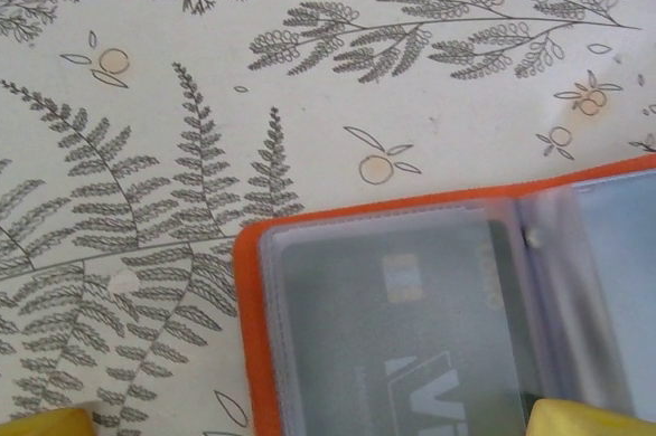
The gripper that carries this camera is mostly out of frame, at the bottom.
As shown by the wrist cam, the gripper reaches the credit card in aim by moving up.
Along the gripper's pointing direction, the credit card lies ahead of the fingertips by 0.6 cm.
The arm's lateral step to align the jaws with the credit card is 2.3 cm right.
